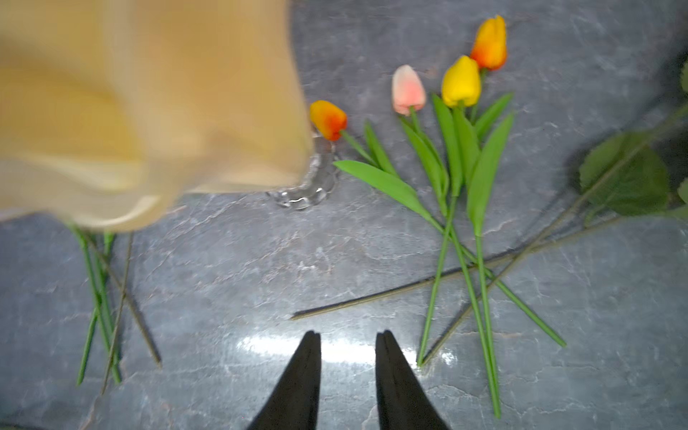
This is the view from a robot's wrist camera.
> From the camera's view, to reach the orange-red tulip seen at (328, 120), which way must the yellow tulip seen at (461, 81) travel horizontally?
left
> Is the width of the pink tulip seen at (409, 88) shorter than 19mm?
no
